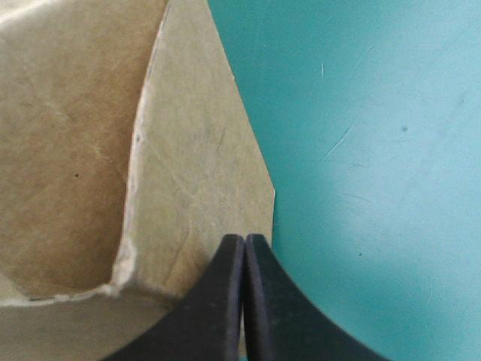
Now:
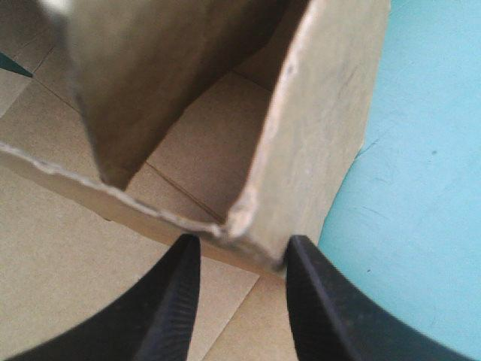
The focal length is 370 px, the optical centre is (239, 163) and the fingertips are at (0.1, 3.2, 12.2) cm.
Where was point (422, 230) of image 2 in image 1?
[405, 206]
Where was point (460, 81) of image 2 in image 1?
[418, 57]
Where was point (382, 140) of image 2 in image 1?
[354, 126]
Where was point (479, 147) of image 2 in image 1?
[449, 114]
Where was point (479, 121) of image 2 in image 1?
[445, 89]
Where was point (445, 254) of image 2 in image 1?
[434, 224]
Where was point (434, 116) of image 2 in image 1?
[399, 94]
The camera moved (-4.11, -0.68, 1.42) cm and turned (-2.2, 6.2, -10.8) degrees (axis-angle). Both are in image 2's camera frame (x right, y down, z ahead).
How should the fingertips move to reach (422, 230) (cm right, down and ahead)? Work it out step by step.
In image 1: (405, 206)
Lens distortion: small
Without the rotation = (405, 206) rotated by (2.2, -6.2, 10.8) degrees = (349, 216)
Shift in x = 349 - 422 = -73 px
Pixels from centre = 349 - 239 = 110 px
Depth = (focal length * move right - pixels from centre * move ahead) / shift = (370 * (-4.11) - 110 * 1.42) / (-73) = (-1520.7 - 156.2) / (-73) = -1676.9 / (-73) = 23.0 cm
Right of the camera: about 11.2 cm
Down from the camera: about 4.1 cm
From the fingertips = (right, down, depth) - fingertips = (11.2, 4.1, 23.0) - (0.1, 3.2, 12.2) = (11.1, 0.9, 10.8) cm
Would the fingertips close on that exact spot? no
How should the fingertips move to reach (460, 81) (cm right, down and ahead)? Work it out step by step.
In image 1: (418, 57)
Lens distortion: small
Without the rotation = (418, 57) rotated by (2.2, -6.2, 10.8) degrees = (390, 78)
Shift in x = 390 - 460 = -70 px
Pixels from centre = 390 - 239 = 151 px
Depth = (focal length * move right - pixels from centre * move ahead) / shift = (370 * (-4.11) - 151 * 1.42) / (-70) = (-1520.7 - 214.42) / (-70) = -1735.12 / (-70) = 24.8 cm
Right of the camera: about 14.6 cm
Down from the camera: about -5.4 cm
From the fingertips = (right, down, depth) - fingertips = (14.6, -5.4, 24.8) - (0.1, 3.2, 12.2) = (14.5, -8.6, 12.6) cm
Would the fingertips close on that exact spot? no
